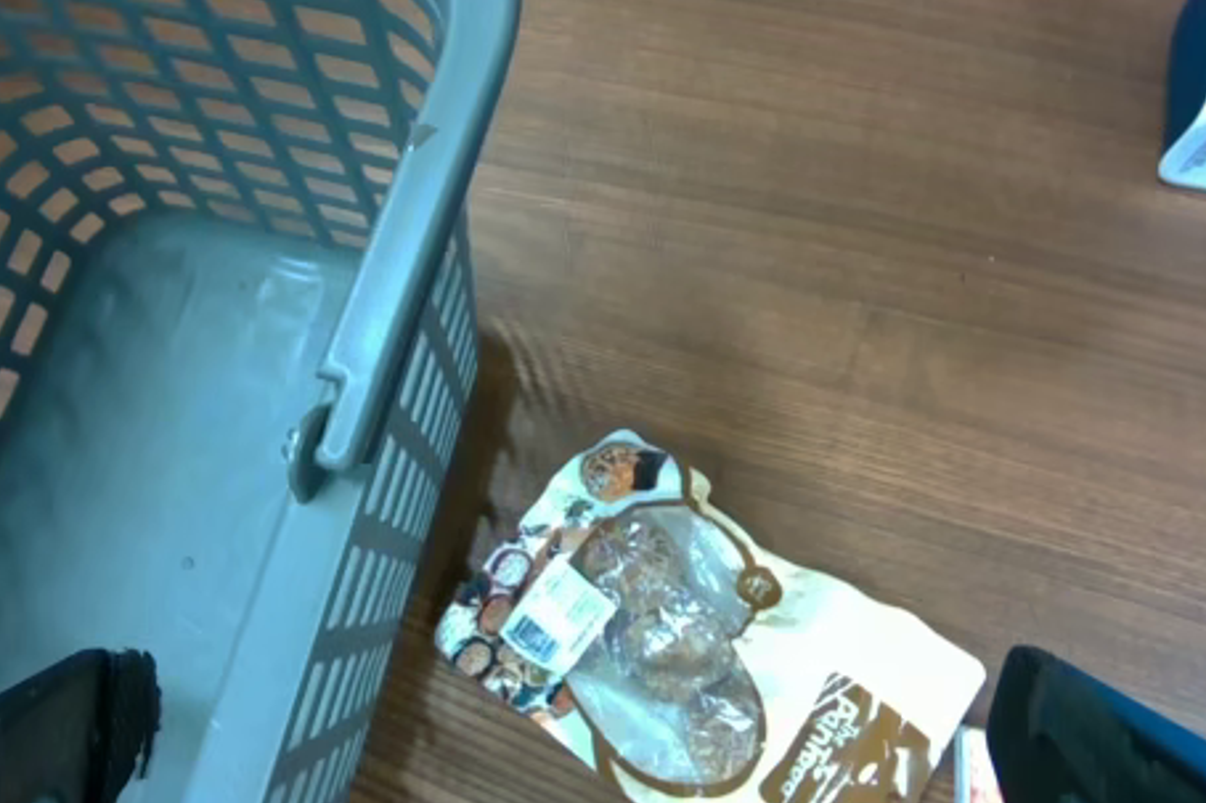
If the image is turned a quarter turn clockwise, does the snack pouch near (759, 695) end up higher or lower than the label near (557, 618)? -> lower
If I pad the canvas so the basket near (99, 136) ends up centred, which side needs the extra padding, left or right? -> left
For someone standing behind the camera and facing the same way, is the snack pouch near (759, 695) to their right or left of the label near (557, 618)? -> right
